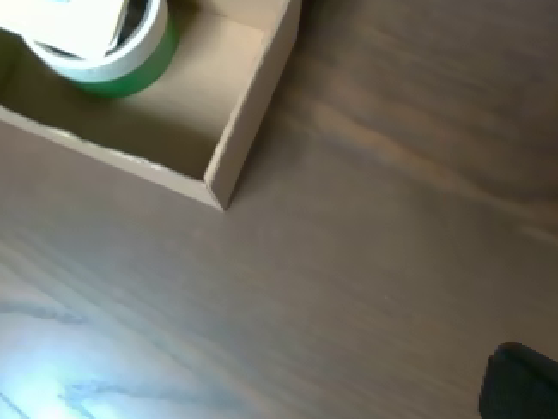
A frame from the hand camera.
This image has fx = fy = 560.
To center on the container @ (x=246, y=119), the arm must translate right.
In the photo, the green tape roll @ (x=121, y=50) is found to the left of the gripper.
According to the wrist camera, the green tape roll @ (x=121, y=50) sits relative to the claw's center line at nine millimetres up.
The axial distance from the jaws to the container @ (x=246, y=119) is two hundred twenty-seven millimetres.
